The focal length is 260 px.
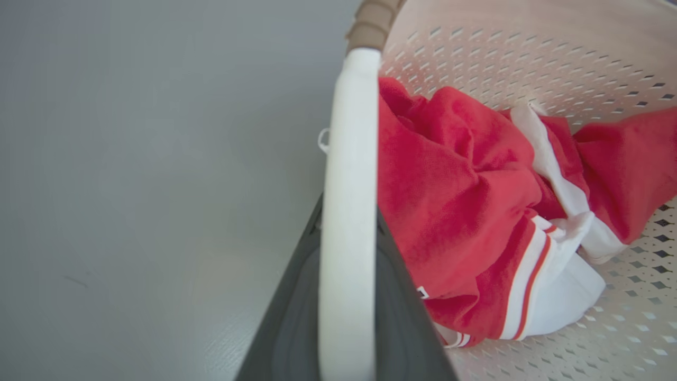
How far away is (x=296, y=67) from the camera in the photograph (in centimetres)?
23.8

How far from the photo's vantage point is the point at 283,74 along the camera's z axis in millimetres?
237
